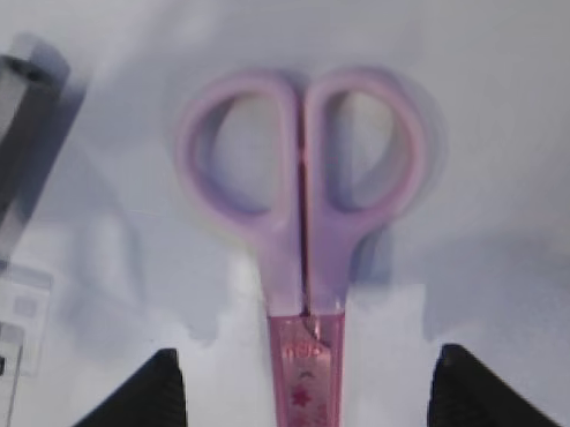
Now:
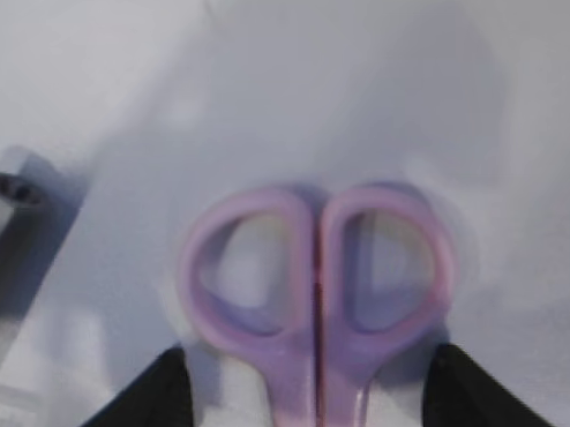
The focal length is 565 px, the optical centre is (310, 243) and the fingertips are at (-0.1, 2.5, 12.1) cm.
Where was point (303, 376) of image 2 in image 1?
[289, 251]
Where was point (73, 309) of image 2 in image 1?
[82, 191]
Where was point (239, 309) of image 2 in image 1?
[231, 189]
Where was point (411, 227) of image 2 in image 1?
[385, 109]
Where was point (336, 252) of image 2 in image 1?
[318, 131]
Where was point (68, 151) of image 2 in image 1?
[76, 45]
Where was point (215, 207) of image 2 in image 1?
[209, 87]
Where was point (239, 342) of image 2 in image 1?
[231, 219]
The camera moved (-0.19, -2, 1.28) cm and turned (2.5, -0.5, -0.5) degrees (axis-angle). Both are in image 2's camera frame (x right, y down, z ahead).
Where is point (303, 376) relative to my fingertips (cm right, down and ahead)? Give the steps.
Match in image 1: (289, 251)
Lens distortion: small
Corrected for the turn = (289, 251) rotated by (-2.5, 0.5, 0.5) degrees = (294, 276)
Shift in y = 276 - 376 = -100 px
Pixels from centre = 276 - 243 = 33 px
Depth = (focal length * move down - pixels from centre * move ahead) / shift = (565 * (-2) - 33 * 1.28) / (-100) = (-1130 - 42.24) / (-100) = -1172.24 / (-100) = 11.7 cm
Right of the camera = (x - centre x) * depth / focal length = (303 - 310) * 11.7 / 565 = -0.1 cm
Down from the camera = (y - centre y) * depth / focal length = (376 - 243) * 11.7 / 565 = 2.8 cm
Offset = (right, down, depth) - fingertips = (-0.1, 2.8, 11.7) - (-0.1, 2.5, 12.1) = (0.0, 0.3, -0.4) cm
Between the fingers? yes
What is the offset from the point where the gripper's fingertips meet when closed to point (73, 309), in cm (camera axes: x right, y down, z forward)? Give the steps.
Match in image 1: (82, 191)
Lens distortion: small
Corrected for the turn = (82, 191) rotated by (-2.5, 0.5, 0.5) degrees = (89, 214)
Shift in y = 214 - 309 = -95 px
Pixels from centre = 214 - 243 = -29 px
Depth = (focal length * move down - pixels from centre * move ahead) / shift = (565 * (-2) - (-29) * 1.28) / (-95) = (-1130 - (-37.12)) / (-95) = -1092.88 / (-95) = 11.5 cm
Right of the camera = (x - centre x) * depth / focal length = (73 - 310) * 11.5 / 565 = -4.8 cm
Down from the camera = (y - centre y) * depth / focal length = (309 - 243) * 11.5 / 565 = 1.3 cm
Offset = (right, down, depth) - fingertips = (-4.8, 1.3, 11.5) - (-0.1, 2.5, 12.1) = (-4.7, -1.2, -0.6) cm
Between the fingers? maybe
